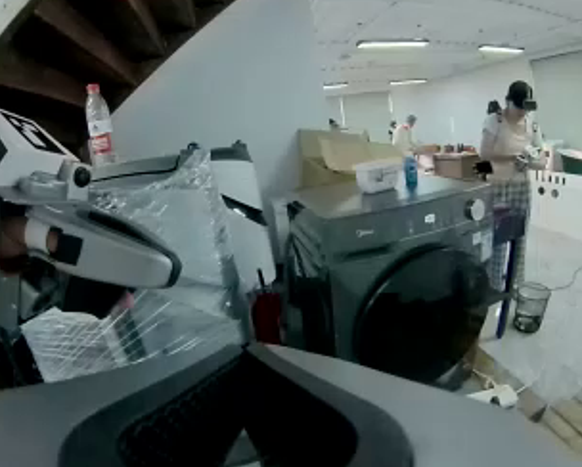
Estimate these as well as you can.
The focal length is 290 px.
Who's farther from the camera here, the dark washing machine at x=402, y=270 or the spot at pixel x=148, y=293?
dark washing machine at x=402, y=270
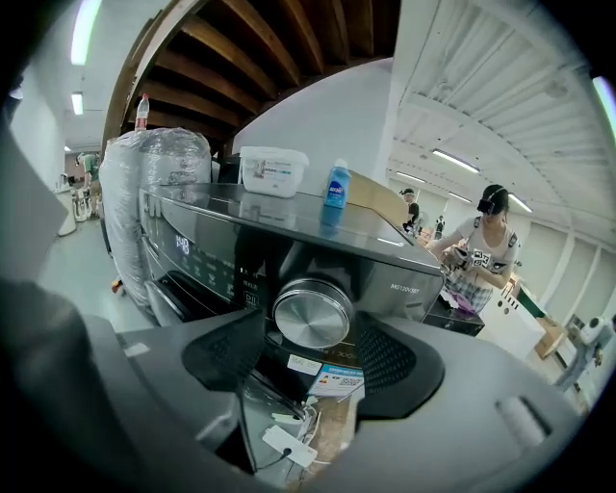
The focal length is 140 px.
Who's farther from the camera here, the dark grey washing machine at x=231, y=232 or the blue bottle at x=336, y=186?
blue bottle
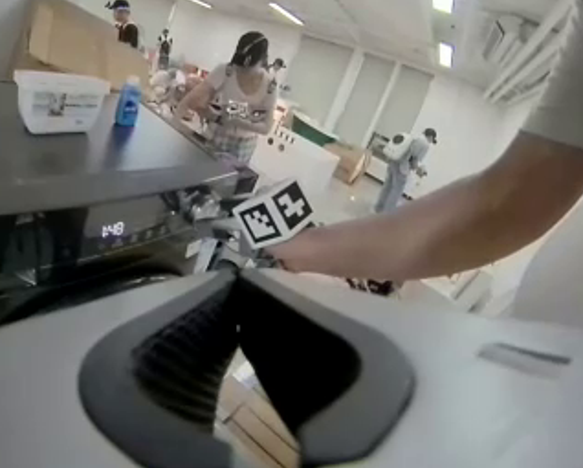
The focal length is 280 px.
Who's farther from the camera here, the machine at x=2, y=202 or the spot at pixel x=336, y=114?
spot at pixel x=336, y=114
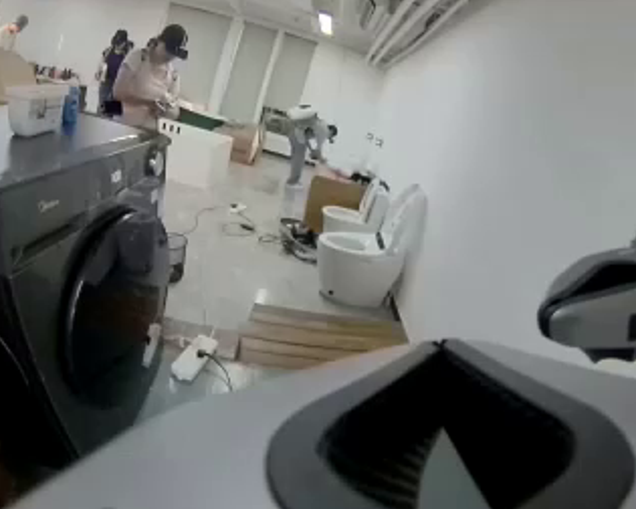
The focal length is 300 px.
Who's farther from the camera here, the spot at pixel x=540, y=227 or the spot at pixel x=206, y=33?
spot at pixel x=206, y=33
